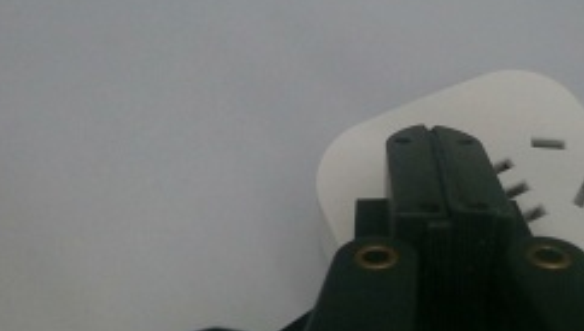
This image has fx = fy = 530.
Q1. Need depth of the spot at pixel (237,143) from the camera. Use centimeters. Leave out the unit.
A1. 16.1

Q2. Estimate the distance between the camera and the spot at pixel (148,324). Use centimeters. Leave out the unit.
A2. 13.8

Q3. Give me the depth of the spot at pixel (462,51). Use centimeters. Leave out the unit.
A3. 16.8

